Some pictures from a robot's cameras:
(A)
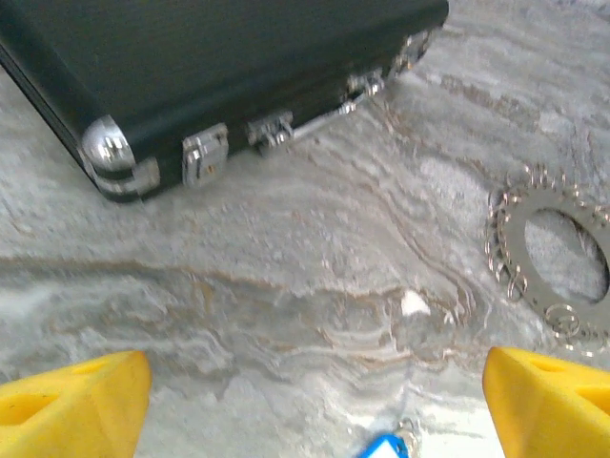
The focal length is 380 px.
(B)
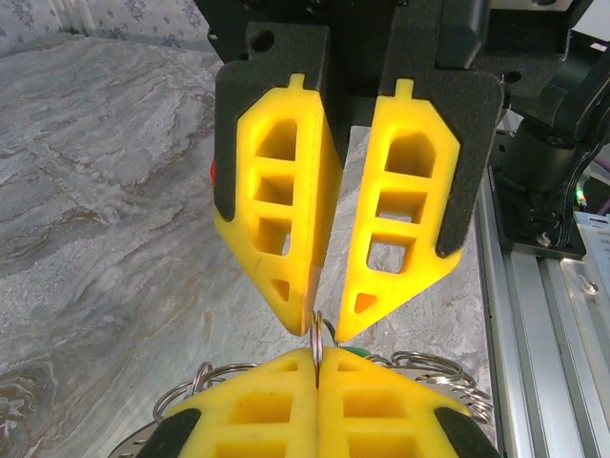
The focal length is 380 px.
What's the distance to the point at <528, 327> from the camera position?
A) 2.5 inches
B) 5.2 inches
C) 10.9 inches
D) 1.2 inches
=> C
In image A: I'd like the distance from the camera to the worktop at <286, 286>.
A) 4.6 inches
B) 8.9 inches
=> B
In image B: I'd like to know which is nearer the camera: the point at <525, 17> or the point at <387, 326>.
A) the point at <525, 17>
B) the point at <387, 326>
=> A
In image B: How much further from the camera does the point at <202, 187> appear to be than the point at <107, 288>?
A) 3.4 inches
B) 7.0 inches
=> A
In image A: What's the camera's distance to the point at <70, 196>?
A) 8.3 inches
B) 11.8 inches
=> A
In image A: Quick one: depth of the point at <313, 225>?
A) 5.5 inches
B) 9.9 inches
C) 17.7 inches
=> B
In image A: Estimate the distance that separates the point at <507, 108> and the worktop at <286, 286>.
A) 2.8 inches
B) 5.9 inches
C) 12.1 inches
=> C
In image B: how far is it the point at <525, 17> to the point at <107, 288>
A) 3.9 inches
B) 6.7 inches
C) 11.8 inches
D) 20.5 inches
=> C
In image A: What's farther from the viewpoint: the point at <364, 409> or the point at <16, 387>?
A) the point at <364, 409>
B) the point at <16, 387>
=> A
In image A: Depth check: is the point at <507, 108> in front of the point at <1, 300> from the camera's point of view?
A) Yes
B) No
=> B
